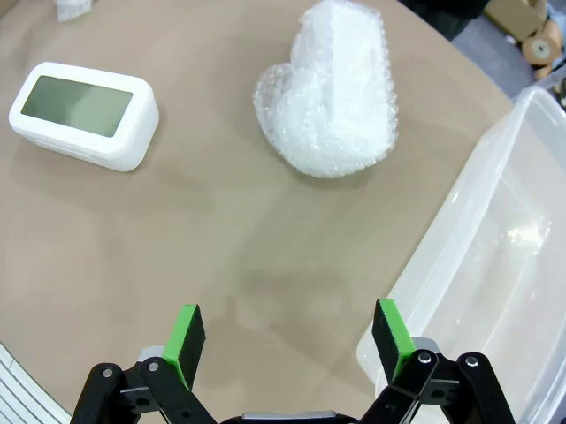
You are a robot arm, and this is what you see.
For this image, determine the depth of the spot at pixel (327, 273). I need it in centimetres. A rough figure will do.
27 centimetres

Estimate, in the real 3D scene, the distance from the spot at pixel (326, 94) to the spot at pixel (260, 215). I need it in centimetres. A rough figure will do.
11 centimetres

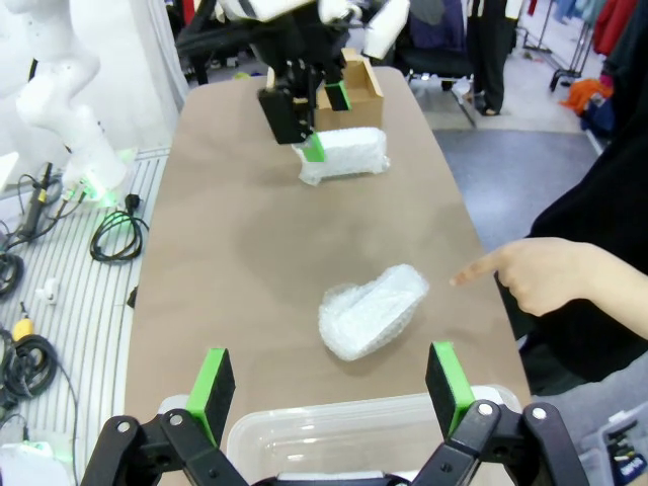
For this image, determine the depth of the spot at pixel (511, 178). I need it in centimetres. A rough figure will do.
200 centimetres

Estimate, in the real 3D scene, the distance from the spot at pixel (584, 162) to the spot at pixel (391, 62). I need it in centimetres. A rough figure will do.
153 centimetres

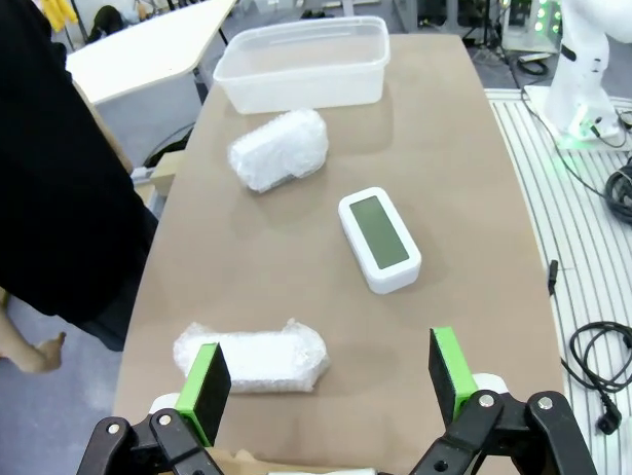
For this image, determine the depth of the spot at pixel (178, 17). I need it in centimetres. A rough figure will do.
117 centimetres

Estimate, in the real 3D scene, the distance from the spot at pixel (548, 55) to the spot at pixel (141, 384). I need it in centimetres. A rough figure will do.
286 centimetres

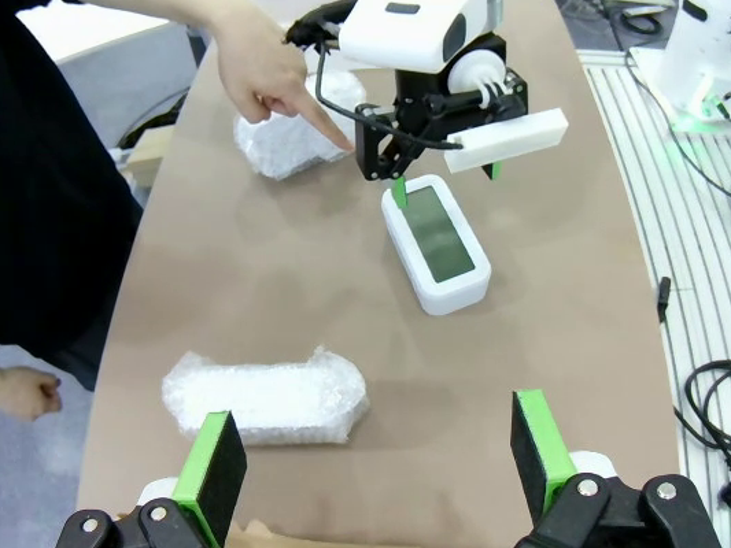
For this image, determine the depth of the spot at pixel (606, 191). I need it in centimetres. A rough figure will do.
53 centimetres

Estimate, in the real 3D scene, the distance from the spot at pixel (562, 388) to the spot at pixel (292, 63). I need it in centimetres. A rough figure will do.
39 centimetres

